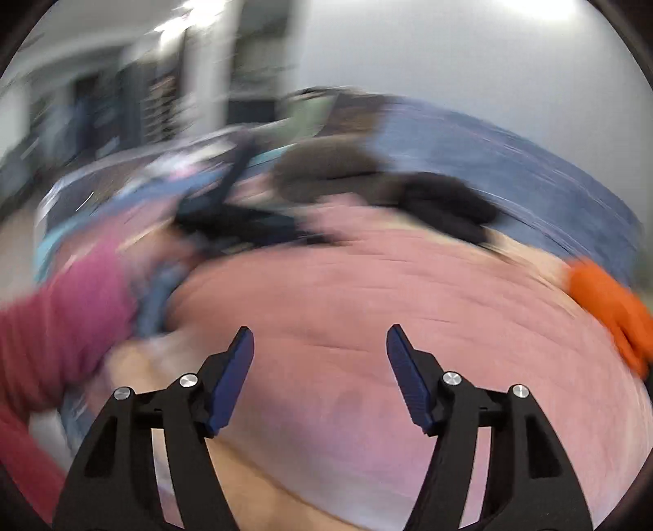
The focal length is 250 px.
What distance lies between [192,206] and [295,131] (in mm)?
1279

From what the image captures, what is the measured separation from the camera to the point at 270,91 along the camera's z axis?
2411 mm

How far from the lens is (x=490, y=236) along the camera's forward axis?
433mm

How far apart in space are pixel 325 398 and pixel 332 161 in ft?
1.39

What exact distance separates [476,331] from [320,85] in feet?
5.25

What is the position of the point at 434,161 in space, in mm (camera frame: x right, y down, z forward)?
(480, -443, 936)

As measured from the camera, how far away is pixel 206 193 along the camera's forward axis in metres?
0.20

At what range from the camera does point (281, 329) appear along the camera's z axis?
0.602 feet

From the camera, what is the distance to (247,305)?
7.77 inches

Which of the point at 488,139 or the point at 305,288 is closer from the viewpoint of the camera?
the point at 305,288

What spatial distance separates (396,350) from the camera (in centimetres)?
10.3

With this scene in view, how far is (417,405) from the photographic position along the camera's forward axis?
74 millimetres

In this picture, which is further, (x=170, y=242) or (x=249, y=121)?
(x=249, y=121)

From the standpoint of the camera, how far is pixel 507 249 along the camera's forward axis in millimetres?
542

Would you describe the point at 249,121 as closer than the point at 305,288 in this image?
No

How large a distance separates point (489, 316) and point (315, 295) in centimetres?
19.6

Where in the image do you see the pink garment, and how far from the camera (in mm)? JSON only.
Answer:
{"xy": [367, 311], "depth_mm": 215}

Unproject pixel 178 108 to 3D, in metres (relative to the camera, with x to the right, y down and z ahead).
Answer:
(-1.837, -1.987, 2.342)
